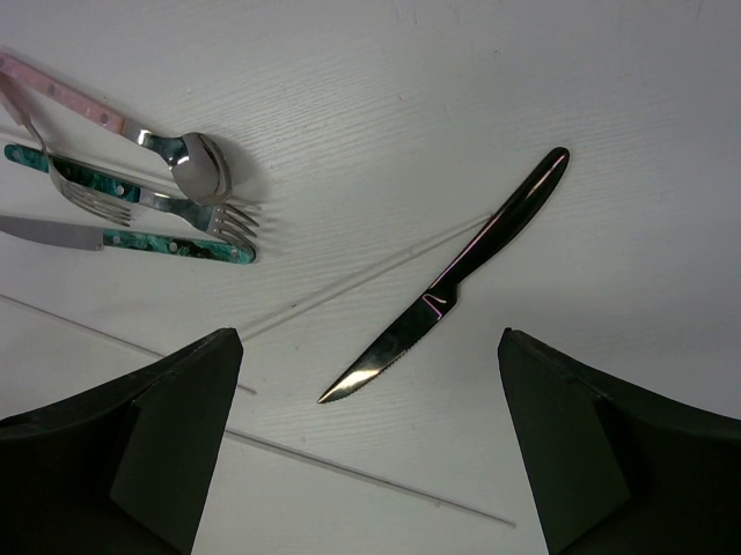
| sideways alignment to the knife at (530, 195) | 9.0 centimeters to the right |
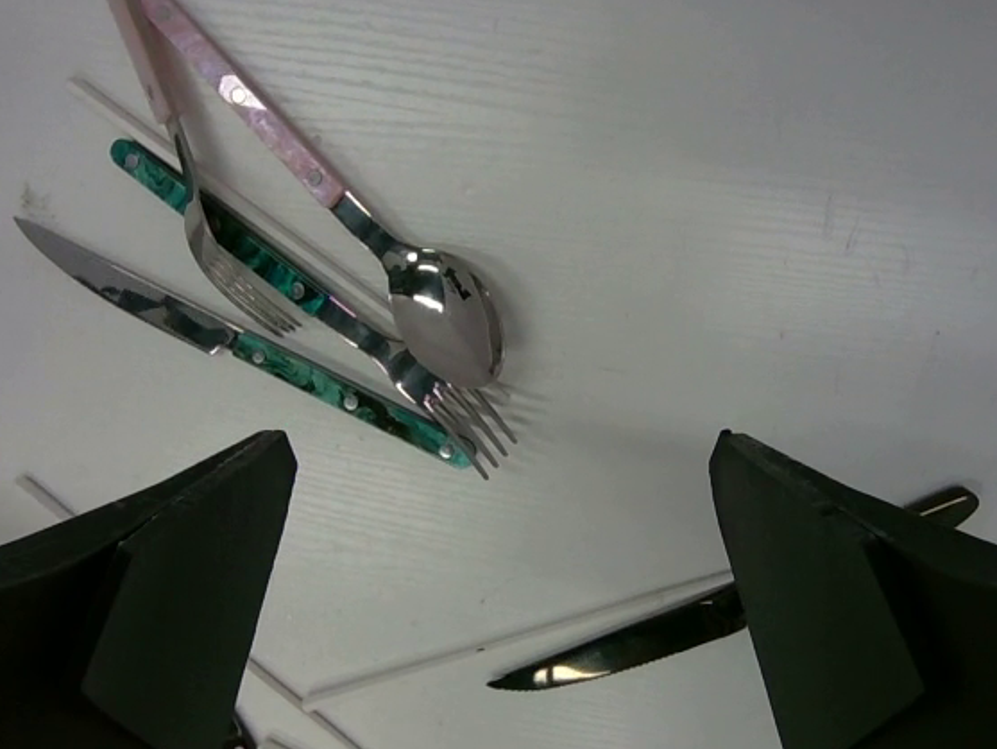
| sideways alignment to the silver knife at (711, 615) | 9.0 centimeters to the right |
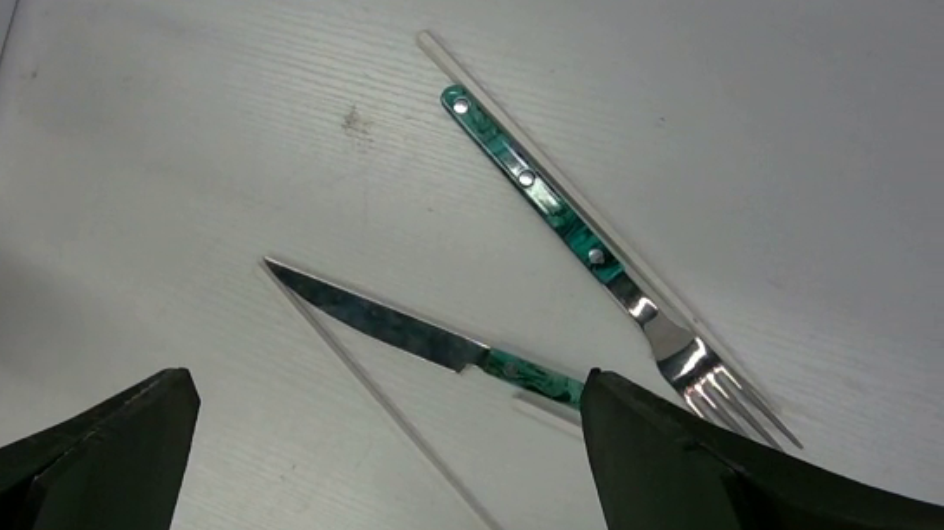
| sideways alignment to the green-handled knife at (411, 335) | 1.2 centimeters to the right |
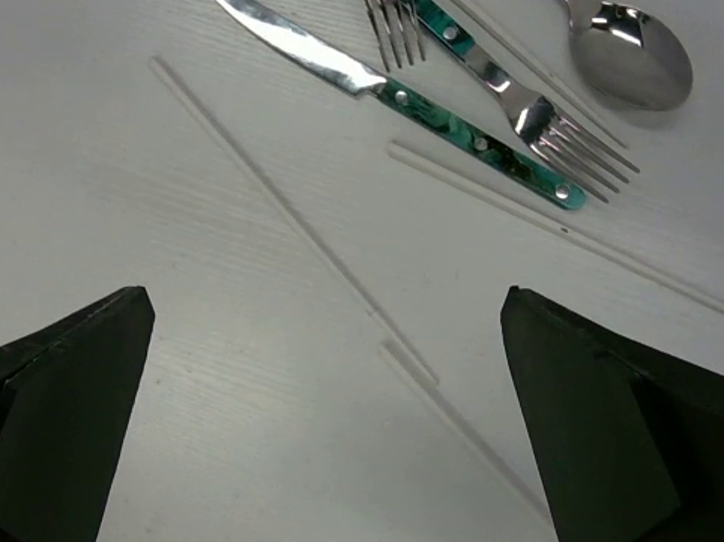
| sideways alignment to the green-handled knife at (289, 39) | 1.9 centimeters to the left |
